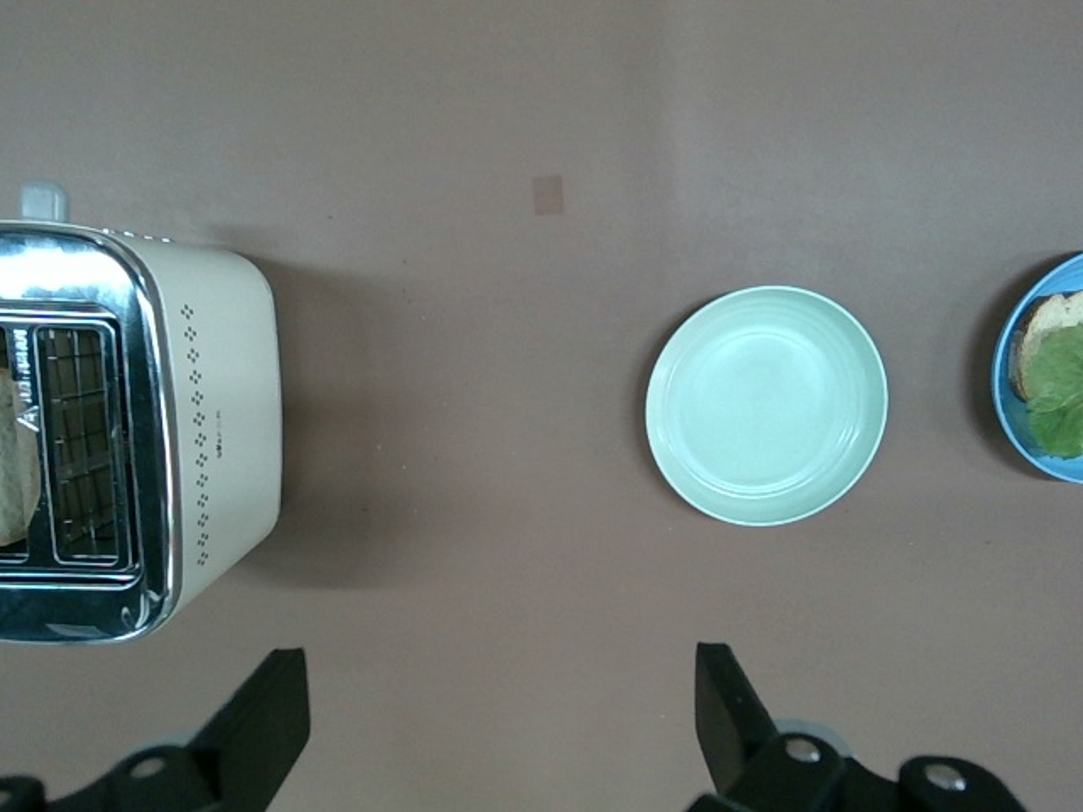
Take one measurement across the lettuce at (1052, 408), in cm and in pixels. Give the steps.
Actual size ≈ 10.1 cm
Edge pixels: (1052, 332), (1052, 455)
Size in pixels = 455 − 332 = 123 px
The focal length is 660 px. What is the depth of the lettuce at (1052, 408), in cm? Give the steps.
Depth = focal length × actual size ÷ size in pixels = 660 × 10.1 ÷ 123 = 54.2 cm
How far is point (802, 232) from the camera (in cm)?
53.1
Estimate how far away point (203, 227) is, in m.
0.526
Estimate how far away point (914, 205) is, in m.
0.528
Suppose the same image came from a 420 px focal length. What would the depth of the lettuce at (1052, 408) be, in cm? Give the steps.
Depth = focal length × actual size ÷ size in pixels = 420 × 10.1 ÷ 123 = 34.5 cm
